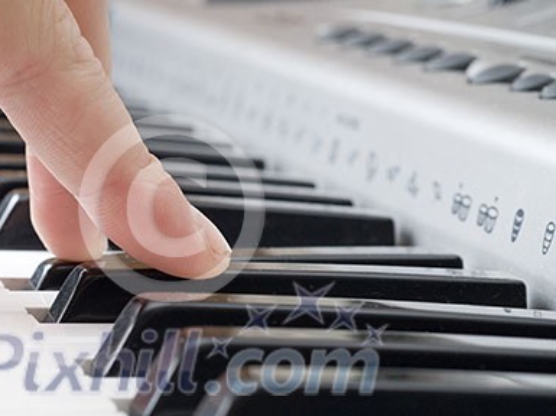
Of the black piano key at (278, 279) and the gray button at (496, 74), the one farther from the camera is the gray button.
The black piano key at (278, 279) and the gray button at (496, 74) sit about 8.5 centimeters from each other.
